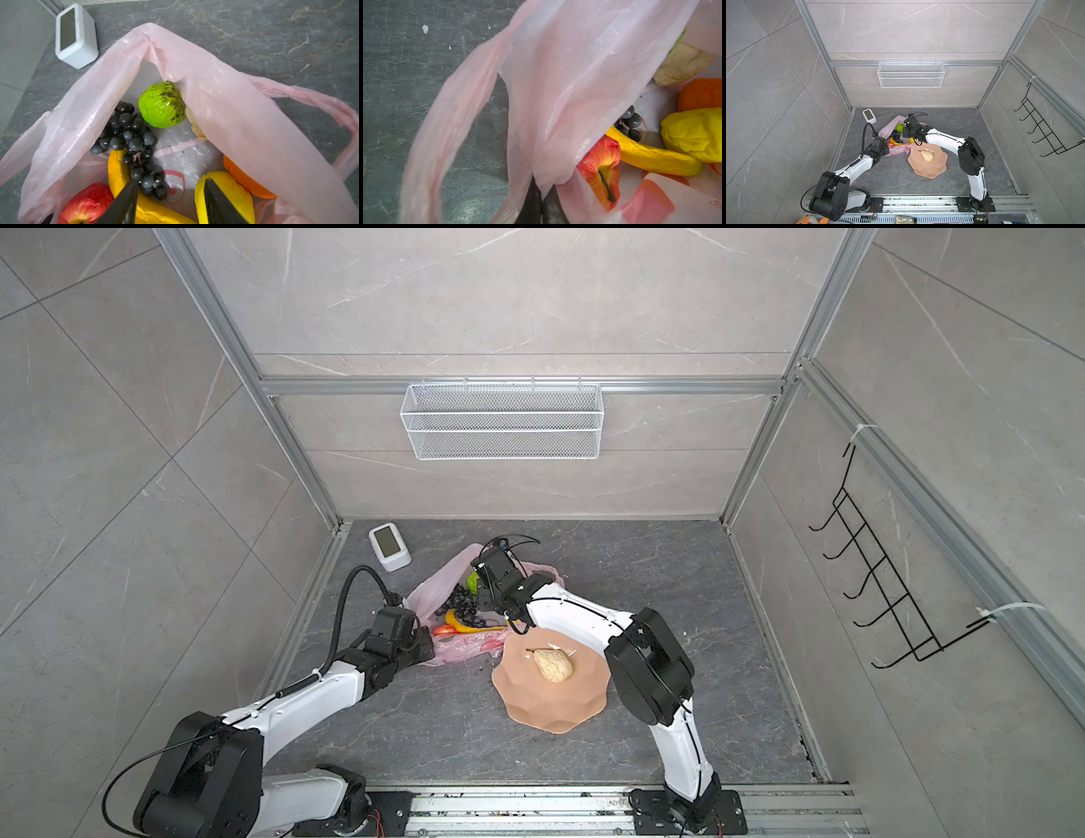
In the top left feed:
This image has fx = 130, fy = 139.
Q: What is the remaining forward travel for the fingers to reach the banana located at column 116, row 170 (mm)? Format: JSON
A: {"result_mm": 77}
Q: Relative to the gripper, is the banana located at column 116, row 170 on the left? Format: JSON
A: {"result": true}
